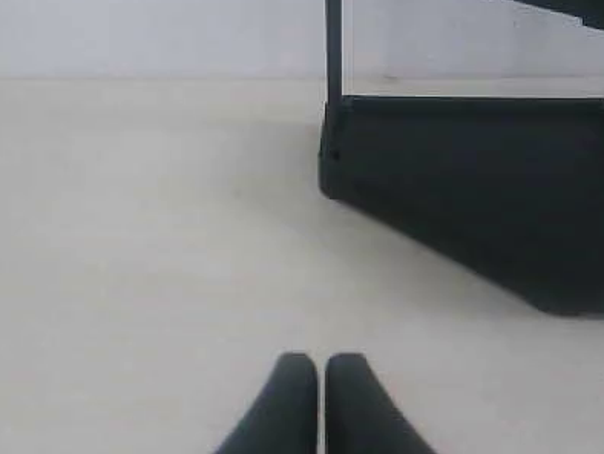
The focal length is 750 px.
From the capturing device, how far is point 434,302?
16.32 inches

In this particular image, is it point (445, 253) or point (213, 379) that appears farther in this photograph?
point (445, 253)

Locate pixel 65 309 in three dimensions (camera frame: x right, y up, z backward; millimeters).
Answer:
(-132, -46, -426)

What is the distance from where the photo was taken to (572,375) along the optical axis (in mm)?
365

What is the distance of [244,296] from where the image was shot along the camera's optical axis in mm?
427

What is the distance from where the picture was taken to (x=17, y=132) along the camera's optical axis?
610 millimetres

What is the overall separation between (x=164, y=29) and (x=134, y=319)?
33.6 cm

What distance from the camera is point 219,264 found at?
0.453m

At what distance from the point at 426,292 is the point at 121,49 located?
1.294 feet

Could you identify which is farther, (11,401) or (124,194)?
(124,194)

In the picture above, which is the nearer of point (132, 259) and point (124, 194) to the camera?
point (132, 259)

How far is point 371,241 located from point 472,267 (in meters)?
0.067

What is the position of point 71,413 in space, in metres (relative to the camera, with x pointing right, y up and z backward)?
(-0.109, -0.088, -0.362)

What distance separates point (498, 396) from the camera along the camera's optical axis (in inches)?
13.95

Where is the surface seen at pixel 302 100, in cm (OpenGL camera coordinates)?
(0.1, 10.7, -64.3)

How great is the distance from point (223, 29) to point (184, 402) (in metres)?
0.394

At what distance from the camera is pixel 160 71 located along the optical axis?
68.6 centimetres

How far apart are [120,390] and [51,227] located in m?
0.162

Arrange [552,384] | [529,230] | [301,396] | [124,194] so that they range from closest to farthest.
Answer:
[301,396], [552,384], [529,230], [124,194]

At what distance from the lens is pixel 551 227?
442 mm

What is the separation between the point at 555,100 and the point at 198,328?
1.137 ft

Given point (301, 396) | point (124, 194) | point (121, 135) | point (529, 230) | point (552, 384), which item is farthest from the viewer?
point (121, 135)

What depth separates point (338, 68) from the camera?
1.633 feet
